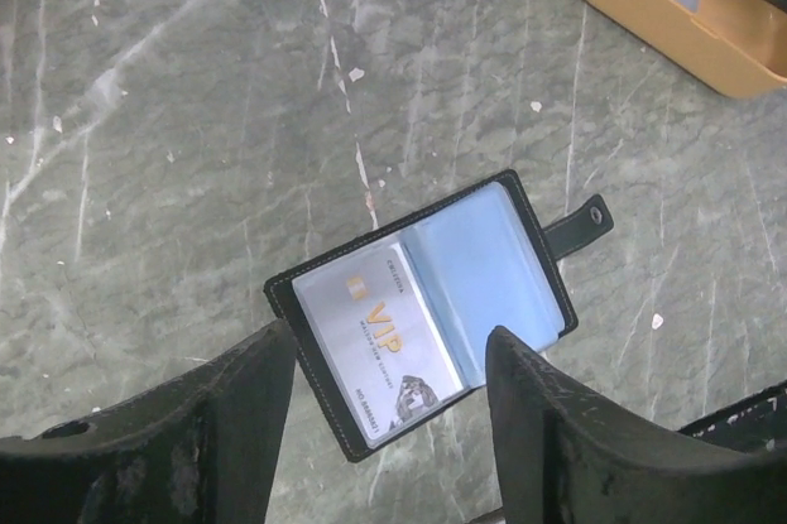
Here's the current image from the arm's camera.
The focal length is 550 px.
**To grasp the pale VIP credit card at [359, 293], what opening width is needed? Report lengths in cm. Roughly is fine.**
6

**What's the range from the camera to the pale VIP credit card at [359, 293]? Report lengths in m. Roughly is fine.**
0.28

